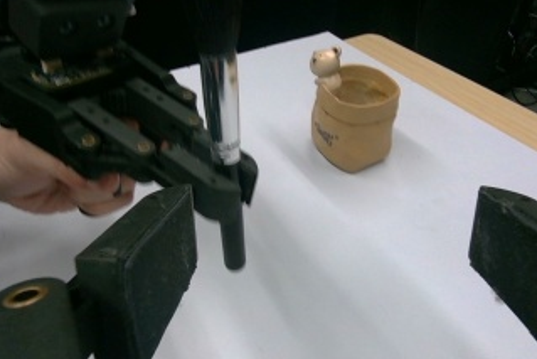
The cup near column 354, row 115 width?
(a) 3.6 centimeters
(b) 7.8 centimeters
b
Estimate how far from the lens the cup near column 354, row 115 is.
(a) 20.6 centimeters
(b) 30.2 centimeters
b
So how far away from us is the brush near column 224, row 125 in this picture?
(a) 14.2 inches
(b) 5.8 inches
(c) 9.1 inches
b
